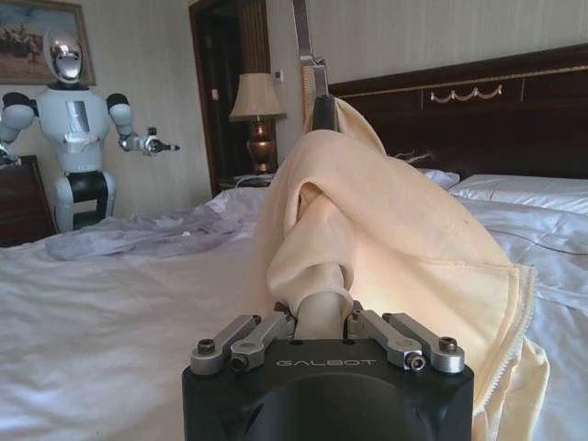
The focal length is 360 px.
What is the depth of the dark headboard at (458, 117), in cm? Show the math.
True span: about 52.6 cm
Opposite edges: (458, 64), (458, 172)
Apparent span = 172 - 64 = 108 px
Depth = focal length * true span / apparent span = 360 * 52.6 / 108 = 175.3 cm
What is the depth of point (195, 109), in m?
3.72
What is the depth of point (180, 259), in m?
1.07
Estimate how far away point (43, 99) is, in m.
1.60
